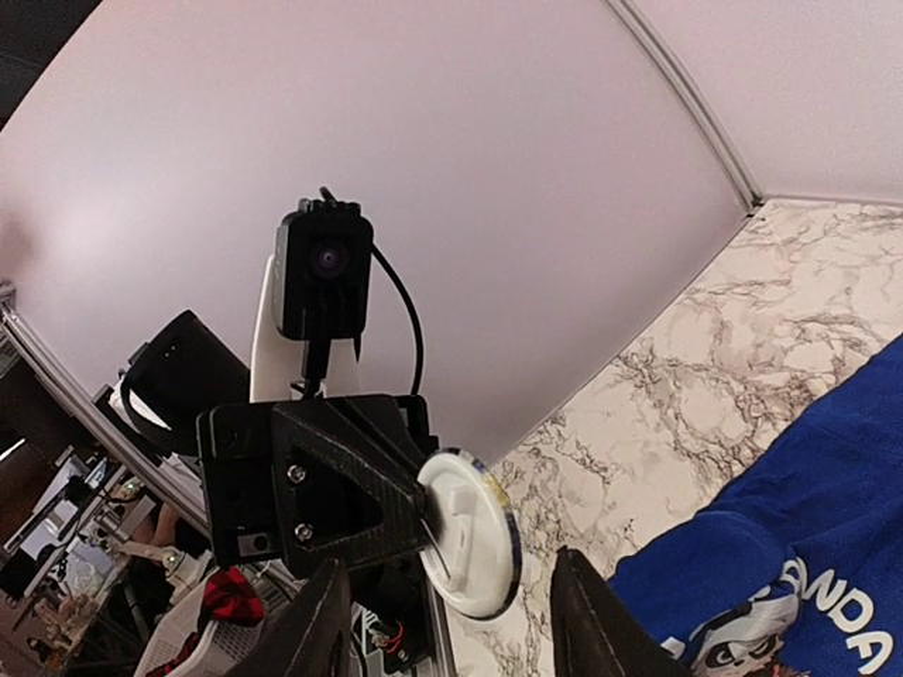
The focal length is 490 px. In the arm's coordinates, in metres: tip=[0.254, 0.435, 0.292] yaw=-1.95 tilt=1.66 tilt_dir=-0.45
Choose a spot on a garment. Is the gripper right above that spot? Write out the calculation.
Garment: at (779, 581)
Spot straight below the gripper: (481, 608)
Offset right in the image ≈ 0.068 m
Offset up in the image ≈ 0.071 m
Image right, in the arm's axes = (cos(yaw), sin(yaw)) = (cos(-1.95), sin(-1.95)) = (-0.370, -0.929)
Image up, in the arm's axes = (-sin(yaw), cos(yaw)) = (0.929, -0.370)
Move = offset right · image right + offset up · image up = 0.068 · (-0.370, -0.929) + 0.071 · (0.929, -0.370) = (0.041, -0.089) m
Target = tip + move = (0.254, 0.435) + (0.041, -0.089) = (0.295, 0.346) m
Distance to move = √(0.041² + (-0.089)²) = 0.098 m
Lined up (within 0.02 m)? 0.098 ≥ 0.02, so no
